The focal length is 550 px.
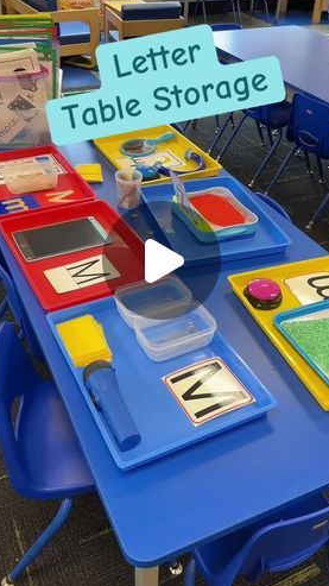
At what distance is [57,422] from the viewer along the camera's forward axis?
146 centimetres

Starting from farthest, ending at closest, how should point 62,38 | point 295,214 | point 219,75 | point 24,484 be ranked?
point 62,38 > point 295,214 > point 24,484 > point 219,75

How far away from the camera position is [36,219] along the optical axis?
64.5 inches

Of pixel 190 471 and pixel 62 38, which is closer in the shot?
pixel 190 471

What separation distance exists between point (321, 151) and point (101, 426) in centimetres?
225

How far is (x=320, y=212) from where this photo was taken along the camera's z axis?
2.96 meters

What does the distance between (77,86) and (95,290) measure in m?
3.77

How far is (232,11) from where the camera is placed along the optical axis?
22.9 ft

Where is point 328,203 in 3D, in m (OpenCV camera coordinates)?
(0.96, -0.52, 3.19)

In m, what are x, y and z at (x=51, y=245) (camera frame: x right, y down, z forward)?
(-0.32, -0.13, 1.53)

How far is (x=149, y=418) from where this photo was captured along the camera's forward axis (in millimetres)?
1068

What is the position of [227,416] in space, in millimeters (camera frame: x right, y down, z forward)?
(121, 236, 1069)

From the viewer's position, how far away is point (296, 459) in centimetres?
102

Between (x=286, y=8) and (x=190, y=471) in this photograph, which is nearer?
(x=190, y=471)

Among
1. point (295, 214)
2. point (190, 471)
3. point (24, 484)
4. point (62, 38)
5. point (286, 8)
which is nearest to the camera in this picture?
point (190, 471)

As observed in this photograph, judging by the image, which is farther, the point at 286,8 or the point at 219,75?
the point at 286,8

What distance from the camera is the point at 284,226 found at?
5.46ft

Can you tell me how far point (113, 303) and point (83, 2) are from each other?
521 cm

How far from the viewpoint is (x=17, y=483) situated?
1217 mm

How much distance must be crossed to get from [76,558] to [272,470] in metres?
0.83

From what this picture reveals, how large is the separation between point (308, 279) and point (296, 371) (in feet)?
1.12

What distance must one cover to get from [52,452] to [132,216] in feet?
2.33

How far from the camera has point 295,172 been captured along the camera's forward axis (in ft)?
11.6
